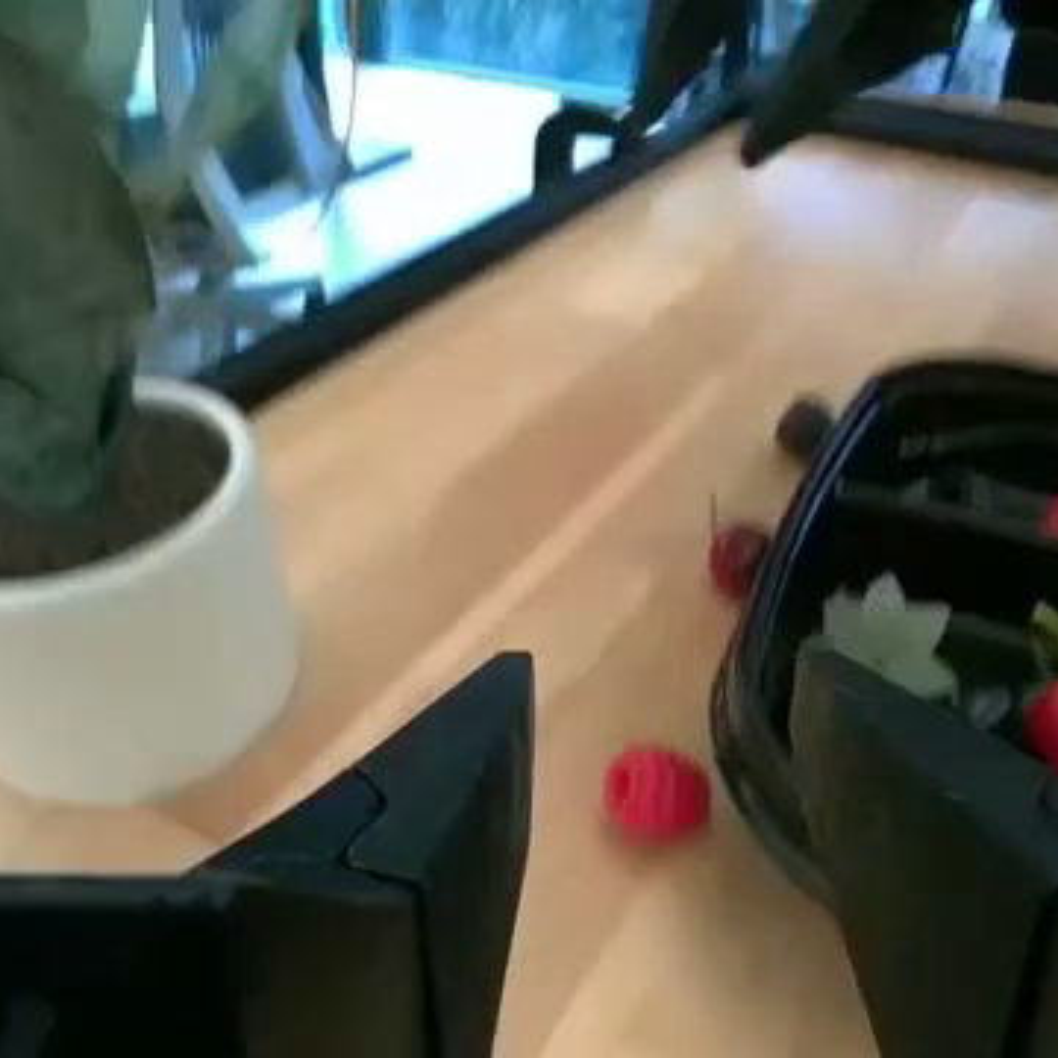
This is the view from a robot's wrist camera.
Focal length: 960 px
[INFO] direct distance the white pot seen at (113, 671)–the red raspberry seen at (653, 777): 13 centimeters.
